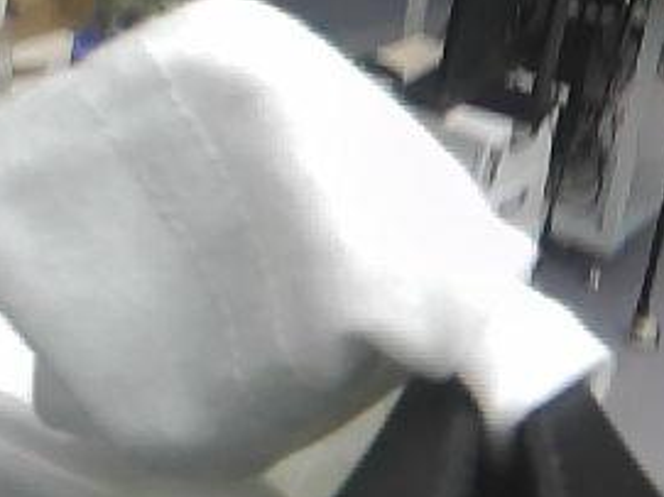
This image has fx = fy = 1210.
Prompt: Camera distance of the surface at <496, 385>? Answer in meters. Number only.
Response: 0.107

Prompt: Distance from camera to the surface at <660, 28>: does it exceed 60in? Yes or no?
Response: yes

